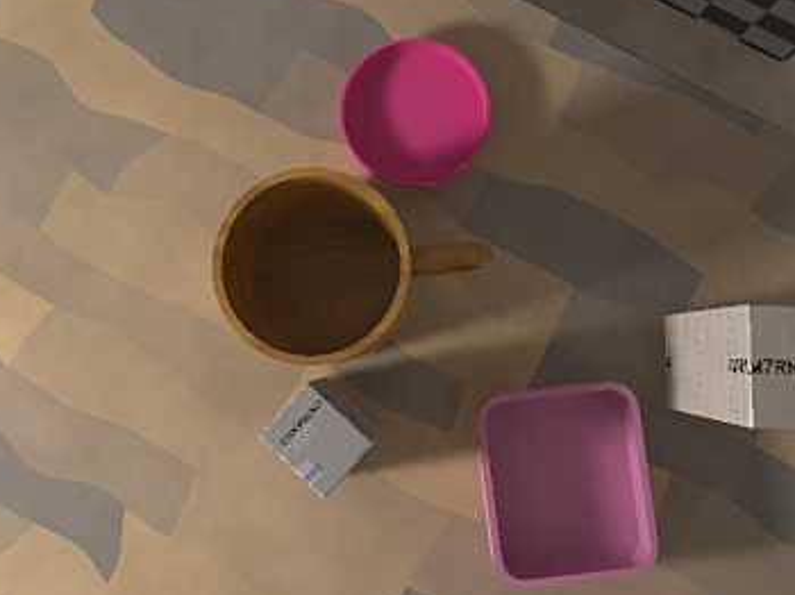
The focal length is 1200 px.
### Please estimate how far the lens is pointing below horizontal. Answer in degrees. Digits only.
87

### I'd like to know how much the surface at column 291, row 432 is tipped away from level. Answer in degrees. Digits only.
0

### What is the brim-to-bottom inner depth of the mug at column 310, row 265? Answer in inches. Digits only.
3.7

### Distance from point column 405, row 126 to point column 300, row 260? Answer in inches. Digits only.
3.3

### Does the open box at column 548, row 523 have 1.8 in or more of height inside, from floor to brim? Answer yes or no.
no

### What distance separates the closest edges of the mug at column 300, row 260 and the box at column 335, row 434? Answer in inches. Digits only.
0.3

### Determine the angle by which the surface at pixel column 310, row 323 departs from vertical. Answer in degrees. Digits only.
90

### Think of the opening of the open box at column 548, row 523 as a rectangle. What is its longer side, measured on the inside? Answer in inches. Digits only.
3.1

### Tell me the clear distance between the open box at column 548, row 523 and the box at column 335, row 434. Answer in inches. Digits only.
1.8

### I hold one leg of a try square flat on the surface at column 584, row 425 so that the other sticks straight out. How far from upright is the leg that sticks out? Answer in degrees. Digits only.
0

